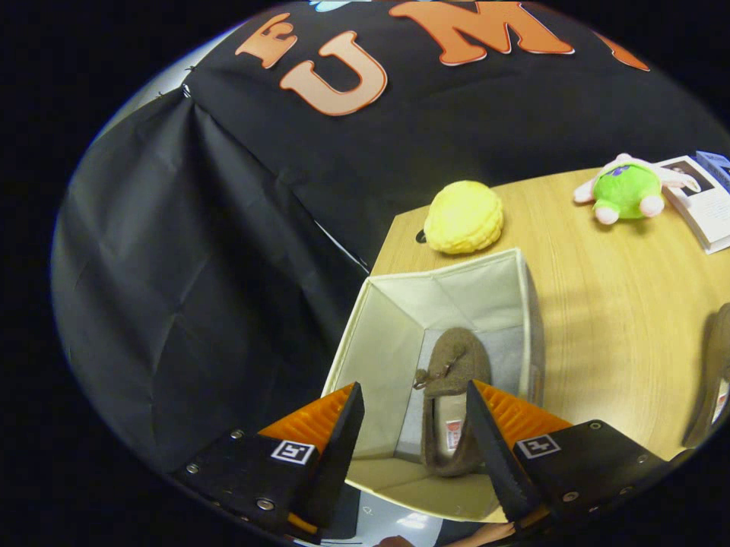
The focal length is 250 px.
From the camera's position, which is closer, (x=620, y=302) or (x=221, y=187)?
(x=620, y=302)

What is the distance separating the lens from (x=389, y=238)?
74.8 cm

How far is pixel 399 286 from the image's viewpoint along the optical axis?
285 mm

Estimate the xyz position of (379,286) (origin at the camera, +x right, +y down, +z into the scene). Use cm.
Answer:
(1.7, 1.8, 30.1)

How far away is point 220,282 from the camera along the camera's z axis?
0.700m

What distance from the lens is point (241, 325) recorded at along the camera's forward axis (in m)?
0.713

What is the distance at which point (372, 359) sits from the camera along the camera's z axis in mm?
285

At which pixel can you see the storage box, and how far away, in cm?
(390, 334), 31.5 cm

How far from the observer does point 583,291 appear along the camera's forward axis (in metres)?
0.256

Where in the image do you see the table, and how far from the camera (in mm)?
(603,304), 221 mm

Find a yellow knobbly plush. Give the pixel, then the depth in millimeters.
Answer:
[464,217], 394 millimeters

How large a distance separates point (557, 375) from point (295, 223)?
35.87 inches

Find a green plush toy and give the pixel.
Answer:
(626, 190)

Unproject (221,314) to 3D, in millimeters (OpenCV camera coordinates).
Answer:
(-453, 135, 676)

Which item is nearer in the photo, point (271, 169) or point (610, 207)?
point (610, 207)

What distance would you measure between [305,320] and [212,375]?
1.385 feet

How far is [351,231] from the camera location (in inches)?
39.08

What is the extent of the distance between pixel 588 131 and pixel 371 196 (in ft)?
2.365

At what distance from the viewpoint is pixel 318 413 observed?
10.4 centimetres

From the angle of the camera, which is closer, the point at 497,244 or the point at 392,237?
the point at 497,244

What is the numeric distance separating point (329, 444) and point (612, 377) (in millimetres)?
316
